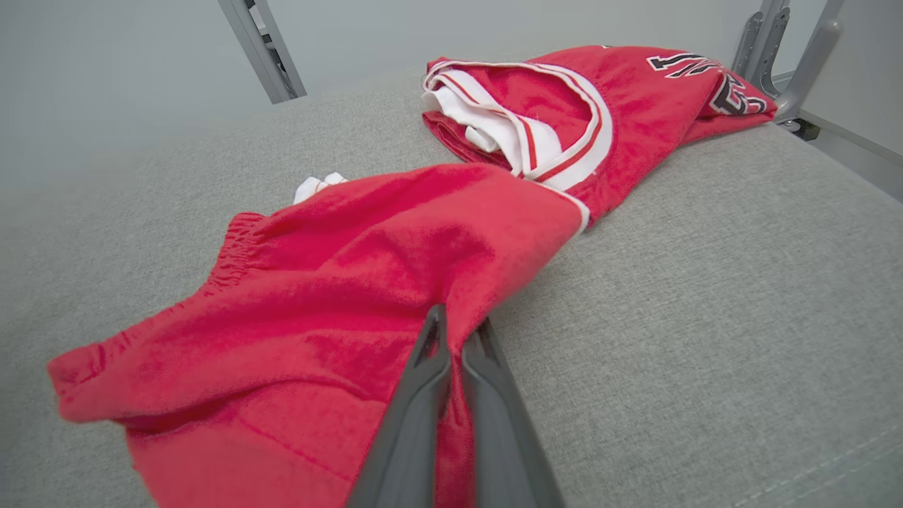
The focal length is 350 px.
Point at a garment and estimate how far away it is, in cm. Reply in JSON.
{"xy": [575, 117], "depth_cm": 20.1}
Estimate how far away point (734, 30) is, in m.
0.678
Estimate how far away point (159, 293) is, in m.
0.200
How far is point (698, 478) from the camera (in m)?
0.114
